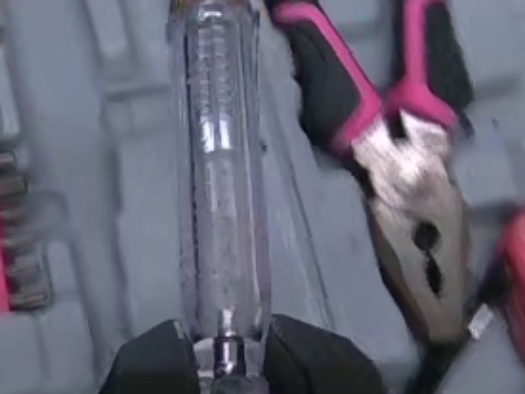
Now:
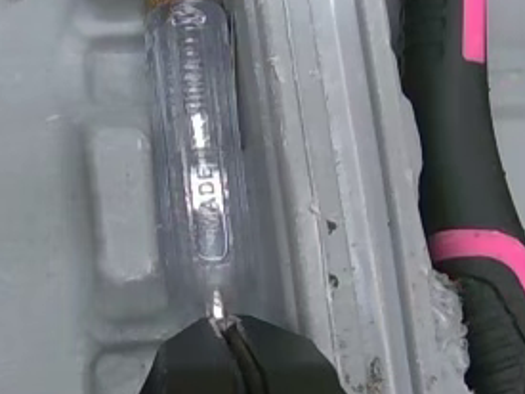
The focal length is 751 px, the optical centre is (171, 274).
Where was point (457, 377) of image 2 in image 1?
[288, 76]
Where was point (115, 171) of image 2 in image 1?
out of view
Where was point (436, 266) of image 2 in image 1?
[275, 27]
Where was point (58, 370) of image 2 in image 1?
[84, 102]
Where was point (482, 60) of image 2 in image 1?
out of view
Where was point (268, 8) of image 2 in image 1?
out of view
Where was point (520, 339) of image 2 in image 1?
[318, 54]
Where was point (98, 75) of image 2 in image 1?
out of view
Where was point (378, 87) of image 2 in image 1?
out of view
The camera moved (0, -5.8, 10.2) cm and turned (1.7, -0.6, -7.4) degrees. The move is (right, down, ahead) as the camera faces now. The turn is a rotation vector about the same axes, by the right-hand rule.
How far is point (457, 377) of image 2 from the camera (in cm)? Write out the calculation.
In image 1: (288, 76)
Lens distortion: small
Corrected for the turn = (288, 76) rotated by (-1.7, 0.6, 7.4) degrees = (318, 116)
Parallax in y = 116 - 377 = -261 px
Pixels from centre = 116 - 274 = -158 px
Depth = (focal length · move down - pixels from centre · move ahead) / parallax = (751 · (-5.8) - (-158) · 10.2) / (-261) = (-4355.8 - (-1611.6)) / (-261) = -2744.2 / (-261) = 10.5 cm
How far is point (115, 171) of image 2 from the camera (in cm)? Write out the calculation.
In image 1: out of view, so can't triangulate
Depth ≈ 11.4 cm
